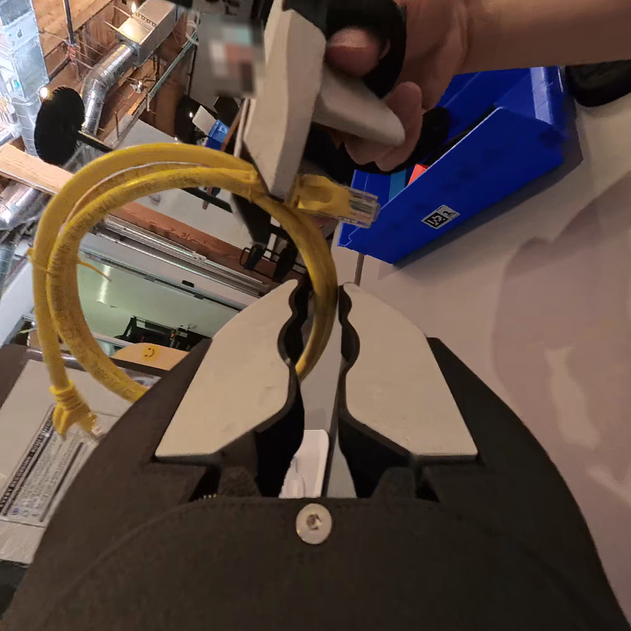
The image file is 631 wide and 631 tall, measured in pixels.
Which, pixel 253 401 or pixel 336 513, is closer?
pixel 336 513

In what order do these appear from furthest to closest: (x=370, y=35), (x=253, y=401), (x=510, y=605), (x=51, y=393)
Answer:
(x=51, y=393) > (x=370, y=35) > (x=253, y=401) > (x=510, y=605)

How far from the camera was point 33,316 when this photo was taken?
3.353 m

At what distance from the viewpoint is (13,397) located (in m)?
0.413

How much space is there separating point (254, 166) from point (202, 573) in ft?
0.325

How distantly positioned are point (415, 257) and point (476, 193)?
13.5cm

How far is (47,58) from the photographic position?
3028 mm

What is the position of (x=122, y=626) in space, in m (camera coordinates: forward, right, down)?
(0.041, -0.024, 0.039)

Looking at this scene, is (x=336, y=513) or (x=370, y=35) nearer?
(x=336, y=513)

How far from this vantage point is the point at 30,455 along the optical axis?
0.395 metres

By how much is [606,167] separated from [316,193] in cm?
31.4

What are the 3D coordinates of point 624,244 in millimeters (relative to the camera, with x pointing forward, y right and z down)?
(231, 238, -55)

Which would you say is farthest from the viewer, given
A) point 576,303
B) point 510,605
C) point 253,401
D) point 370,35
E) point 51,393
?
point 51,393

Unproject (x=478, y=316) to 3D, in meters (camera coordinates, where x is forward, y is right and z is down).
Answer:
(0.330, 0.175, 0.000)

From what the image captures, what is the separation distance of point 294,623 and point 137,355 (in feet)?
1.642

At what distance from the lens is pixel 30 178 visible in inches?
99.62

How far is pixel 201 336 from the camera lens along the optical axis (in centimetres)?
505.4

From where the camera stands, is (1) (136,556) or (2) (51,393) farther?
(2) (51,393)

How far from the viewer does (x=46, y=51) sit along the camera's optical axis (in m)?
2.949

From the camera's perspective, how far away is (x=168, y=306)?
15.022 ft

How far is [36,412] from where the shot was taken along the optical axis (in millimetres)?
412

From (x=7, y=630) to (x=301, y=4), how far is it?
15.1 cm

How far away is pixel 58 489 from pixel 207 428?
18.15 inches
